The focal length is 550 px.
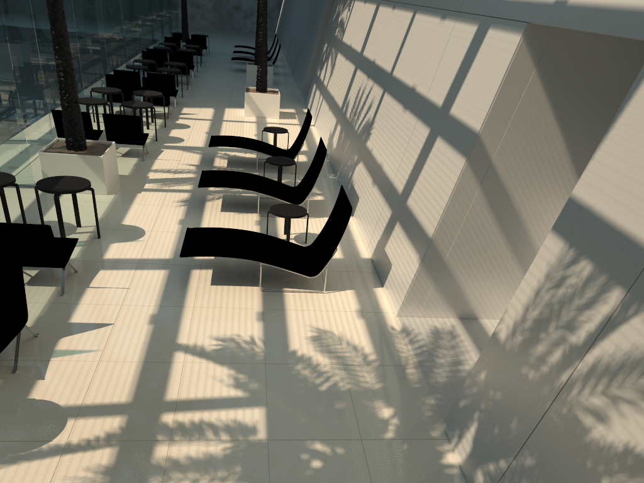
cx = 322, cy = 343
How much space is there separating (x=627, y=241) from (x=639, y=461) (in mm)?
1341

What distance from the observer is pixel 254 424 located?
16.0ft

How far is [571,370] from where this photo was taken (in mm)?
3610

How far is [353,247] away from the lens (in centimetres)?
845

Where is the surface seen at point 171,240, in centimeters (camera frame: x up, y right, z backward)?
(151, -221, -804)

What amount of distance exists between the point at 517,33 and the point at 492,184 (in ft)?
4.67

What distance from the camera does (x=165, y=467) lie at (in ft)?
14.3

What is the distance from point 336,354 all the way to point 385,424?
45.9 inches

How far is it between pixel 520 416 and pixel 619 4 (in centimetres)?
302

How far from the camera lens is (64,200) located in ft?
29.4

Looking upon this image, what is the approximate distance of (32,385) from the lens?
5.04 metres

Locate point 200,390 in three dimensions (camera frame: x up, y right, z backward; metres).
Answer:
(-0.44, -1.15, -5.21)

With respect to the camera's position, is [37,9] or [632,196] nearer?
[632,196]

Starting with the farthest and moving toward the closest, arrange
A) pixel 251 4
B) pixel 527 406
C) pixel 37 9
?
pixel 251 4 > pixel 37 9 > pixel 527 406

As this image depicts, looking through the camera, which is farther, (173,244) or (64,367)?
(173,244)

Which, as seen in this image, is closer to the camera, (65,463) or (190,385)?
(65,463)

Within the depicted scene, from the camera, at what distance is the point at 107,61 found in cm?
1586

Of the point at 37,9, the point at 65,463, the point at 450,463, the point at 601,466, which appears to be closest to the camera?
the point at 601,466

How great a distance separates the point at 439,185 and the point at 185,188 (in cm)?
546

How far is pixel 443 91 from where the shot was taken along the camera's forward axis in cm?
677

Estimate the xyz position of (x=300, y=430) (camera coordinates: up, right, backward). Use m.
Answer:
(-0.77, -0.19, -4.87)

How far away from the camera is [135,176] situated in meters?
10.3

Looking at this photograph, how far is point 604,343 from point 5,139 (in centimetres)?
942
